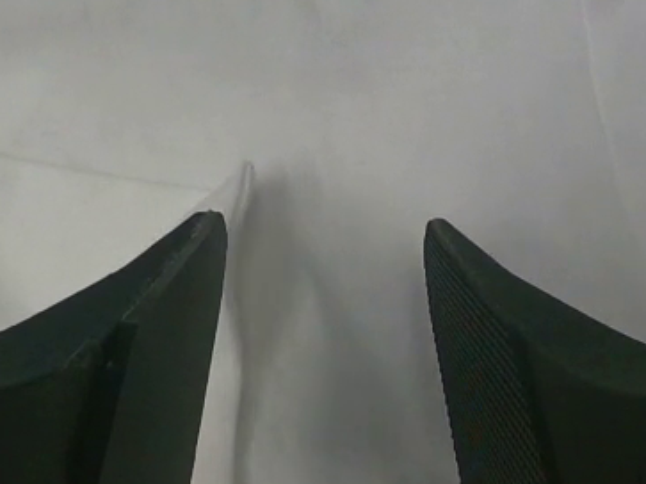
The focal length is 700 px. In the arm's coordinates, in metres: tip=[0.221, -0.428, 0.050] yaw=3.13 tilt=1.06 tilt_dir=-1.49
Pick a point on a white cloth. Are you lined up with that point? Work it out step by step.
White cloth: pixel (582, 15)
Where the gripper would land if it went straight down: (341, 237)
Offset right in the picture ≈ 0.063 m
Offset up in the picture ≈ 0.057 m
Picture right, in the arm's axes = (cos(yaw), sin(yaw)) = (cos(3.13), sin(3.13)) = (-1.000, 0.012)
Picture up, in the arm's axes = (-sin(yaw), cos(yaw)) = (-0.012, -1.000)
Move = offset right * picture right + offset up * picture up = 0.063 * (-1.000, 0.012) + 0.057 * (-0.012, -1.000) = (-0.064, -0.056) m
New position = tip + move = (0.221, -0.428) + (-0.064, -0.056) = (0.157, -0.484) m
Distance to move = sqrt((-0.064)^2 + (-0.056)^2) = 0.085 m
Lined up (within 0.02 m)? 0.085 >= 0.02, so no
